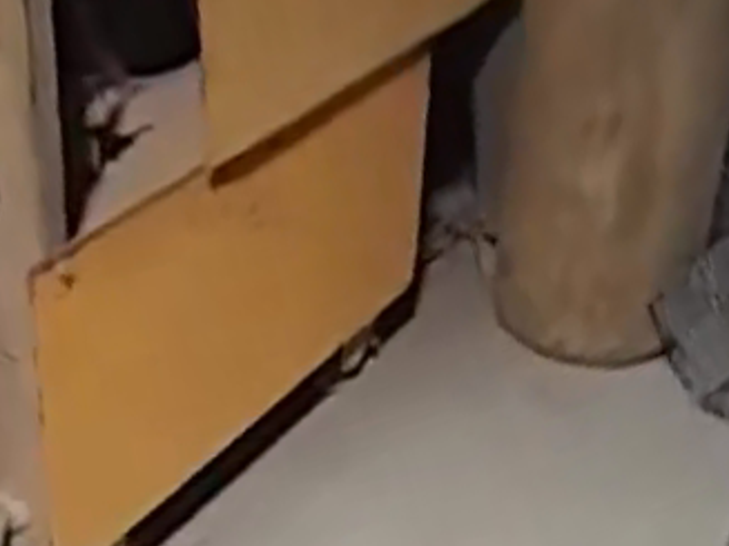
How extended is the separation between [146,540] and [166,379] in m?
0.176

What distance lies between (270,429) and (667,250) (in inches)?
16.50

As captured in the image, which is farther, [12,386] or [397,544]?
[397,544]

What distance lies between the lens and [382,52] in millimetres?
1246

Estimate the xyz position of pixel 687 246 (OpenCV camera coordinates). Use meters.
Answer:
(0.313, -0.025, 1.445)

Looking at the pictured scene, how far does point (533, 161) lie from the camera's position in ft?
4.757

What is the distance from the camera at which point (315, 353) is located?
4.261 ft

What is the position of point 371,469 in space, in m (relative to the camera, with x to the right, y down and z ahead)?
(0.006, 0.184, 1.384)

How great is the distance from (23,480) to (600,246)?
0.633 m

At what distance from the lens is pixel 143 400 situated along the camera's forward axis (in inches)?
42.70

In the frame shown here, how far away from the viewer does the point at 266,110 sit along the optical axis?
3.577 feet

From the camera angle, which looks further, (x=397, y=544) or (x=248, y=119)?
(x=397, y=544)

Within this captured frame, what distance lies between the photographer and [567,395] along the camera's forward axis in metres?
1.522

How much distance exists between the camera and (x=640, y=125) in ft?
4.417

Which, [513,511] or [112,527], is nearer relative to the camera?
[112,527]

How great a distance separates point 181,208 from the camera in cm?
106.7

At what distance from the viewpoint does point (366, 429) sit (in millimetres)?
1463

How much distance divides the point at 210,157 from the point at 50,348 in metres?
0.180

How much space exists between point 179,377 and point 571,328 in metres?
0.548

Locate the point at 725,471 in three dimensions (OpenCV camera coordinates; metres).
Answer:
(0.316, 0.174, 1.298)

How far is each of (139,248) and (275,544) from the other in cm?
37.6
